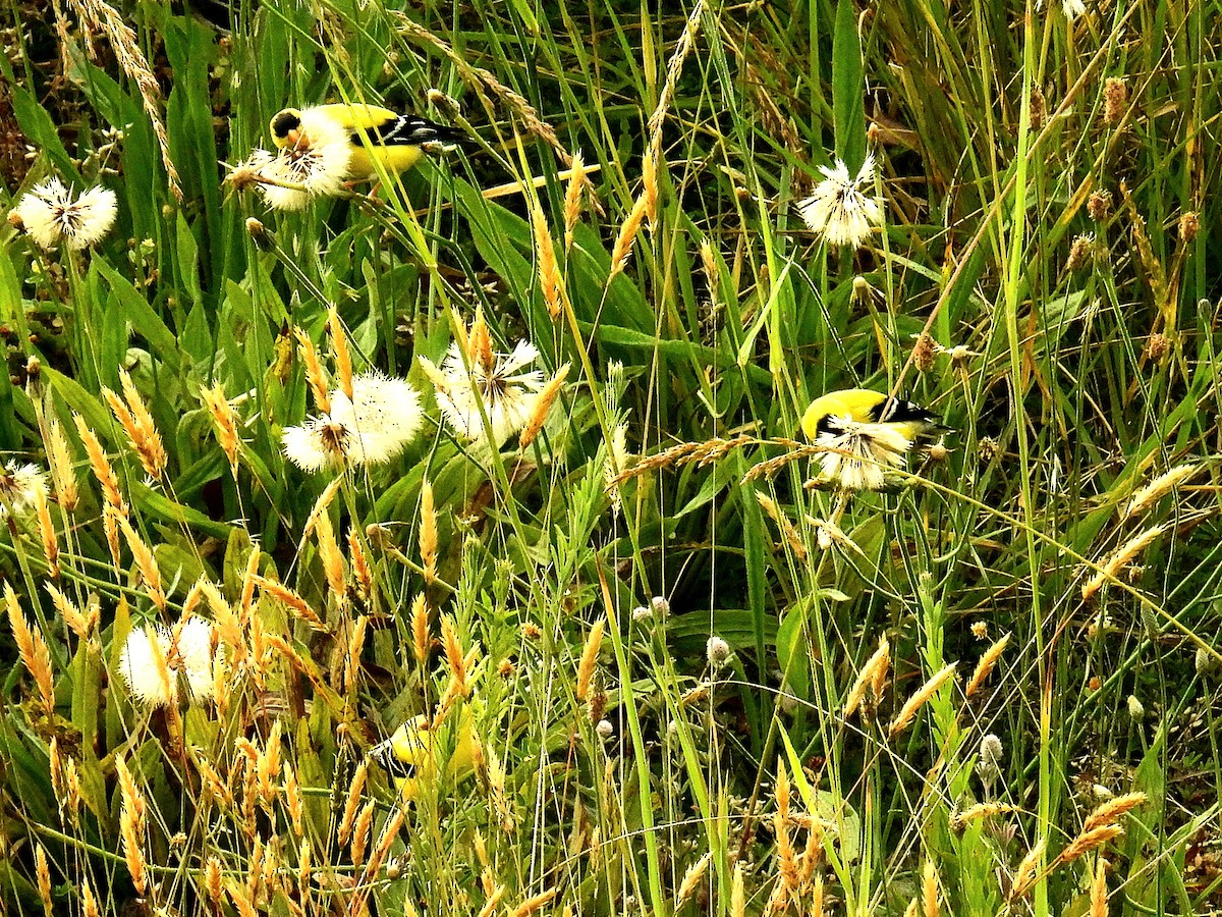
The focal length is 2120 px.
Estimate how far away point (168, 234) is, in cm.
156.5
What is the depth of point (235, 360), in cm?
141.7
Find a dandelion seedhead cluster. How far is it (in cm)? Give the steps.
Pixel: (65, 215)
Edge pixels: (8, 214), (116, 214)
Span in the image = 116 − 8 = 108 px
Physical span ≈ 6.8 cm
Distance = focal length × physical span ÷ span in the image = 2120 × 6.8 ÷ 108 = 133.5 cm
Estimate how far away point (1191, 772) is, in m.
1.236
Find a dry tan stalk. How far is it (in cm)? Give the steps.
Pixel: (487, 84)
Edge pixels: (395, 12), (570, 157)
Span in the image = √((570 − 395)² + (157 − 12)²) = 227 px
Physical span ≈ 11.6 cm
Distance = focal length × physical span ÷ span in the image = 2120 × 11.6 ÷ 227 = 108.3 cm
